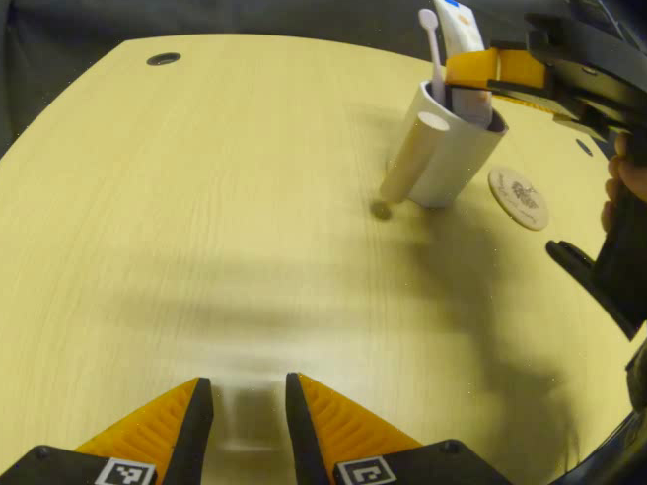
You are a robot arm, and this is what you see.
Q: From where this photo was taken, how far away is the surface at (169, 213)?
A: 22.0 cm
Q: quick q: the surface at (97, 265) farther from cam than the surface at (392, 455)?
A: yes
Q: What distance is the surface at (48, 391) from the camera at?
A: 12.5 cm
